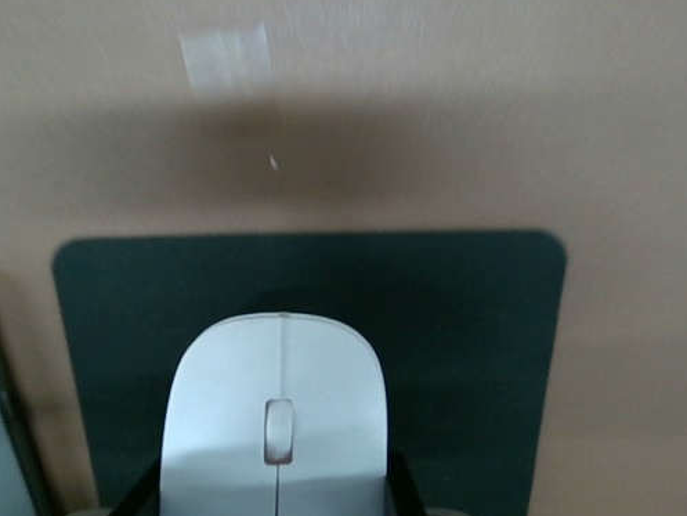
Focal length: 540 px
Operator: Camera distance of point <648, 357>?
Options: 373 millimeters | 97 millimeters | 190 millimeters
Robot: 190 millimeters
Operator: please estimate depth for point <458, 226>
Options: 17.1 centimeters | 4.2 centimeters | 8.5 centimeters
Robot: 17.1 centimeters
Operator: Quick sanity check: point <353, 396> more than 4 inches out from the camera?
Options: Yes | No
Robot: Yes
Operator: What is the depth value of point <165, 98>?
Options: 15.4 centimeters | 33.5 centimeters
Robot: 15.4 centimeters
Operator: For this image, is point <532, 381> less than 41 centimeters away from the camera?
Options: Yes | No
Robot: Yes
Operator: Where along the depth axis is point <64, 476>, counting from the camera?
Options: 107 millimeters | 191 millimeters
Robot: 191 millimeters
